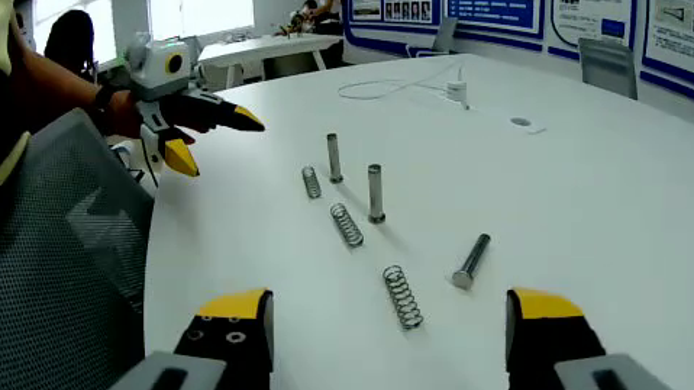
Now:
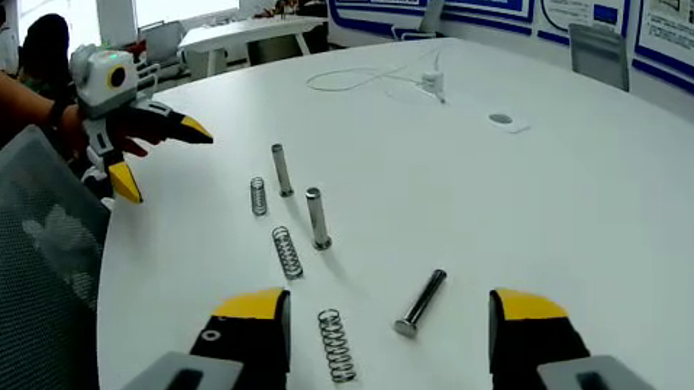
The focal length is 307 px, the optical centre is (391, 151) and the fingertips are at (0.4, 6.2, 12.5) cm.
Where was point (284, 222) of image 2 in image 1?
[341, 201]
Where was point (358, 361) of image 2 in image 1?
[422, 310]
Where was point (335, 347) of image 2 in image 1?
[400, 299]
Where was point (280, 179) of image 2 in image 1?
[332, 166]
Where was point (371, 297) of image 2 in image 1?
[426, 259]
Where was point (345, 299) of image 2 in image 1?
[404, 260]
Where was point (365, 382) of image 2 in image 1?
[429, 329]
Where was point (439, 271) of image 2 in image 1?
[484, 235]
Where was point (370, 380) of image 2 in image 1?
[431, 329]
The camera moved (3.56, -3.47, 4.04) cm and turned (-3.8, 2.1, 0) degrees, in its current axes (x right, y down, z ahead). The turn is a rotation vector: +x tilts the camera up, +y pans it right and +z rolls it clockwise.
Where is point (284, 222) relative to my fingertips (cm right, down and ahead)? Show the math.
Match in image 1: (341, 201)
Lens distortion: too large to triangulate
Depth ≈ 27.8 cm
Right of the camera ≈ -10.3 cm
Down from the camera ≈ 6.9 cm
Offset = (right, down, depth) - fingertips = (-10.3, 6.9, 27.8) - (0.4, 6.2, 12.5) = (-10.7, 0.7, 15.3) cm
Is that point where the fingertips would close? no
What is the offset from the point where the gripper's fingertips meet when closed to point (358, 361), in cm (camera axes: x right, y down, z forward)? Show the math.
Match in image 1: (422, 310)
Lens distortion: too large to triangulate
Depth ≈ 16.2 cm
Right of the camera ≈ -2.1 cm
Down from the camera ≈ 13.5 cm
Offset = (right, down, depth) - fingertips = (-2.1, 13.5, 16.2) - (0.4, 6.2, 12.5) = (-2.5, 7.3, 3.7) cm
Is that point where the fingertips would close? no
